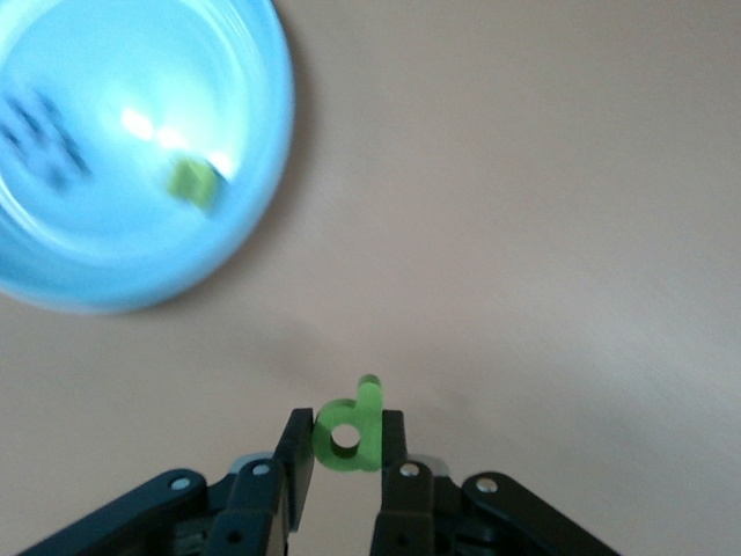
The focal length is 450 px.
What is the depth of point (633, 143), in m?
0.22
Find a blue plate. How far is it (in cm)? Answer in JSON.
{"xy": [147, 109], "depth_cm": 22.9}
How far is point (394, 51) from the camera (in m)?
0.23
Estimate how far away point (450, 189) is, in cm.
22.8
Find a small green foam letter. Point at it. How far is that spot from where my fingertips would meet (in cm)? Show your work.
Where the fingertips would meet: at (346, 452), depth ~ 16.4 cm
Small green foam letter: at (364, 414), depth ~ 14.6 cm
Ahead = object depth - fingertip depth = 14.6 - 16.4 = -1.8 cm
Right of the fingertips ~ 0.7 cm
Down from the fingertips ~ -2.0 cm
Distance = sqrt(ahead**2 + right**2 + down**2) = sqrt((-1.8)**2 + 0.7**2 + (-2.0)**2) = 2.8 cm
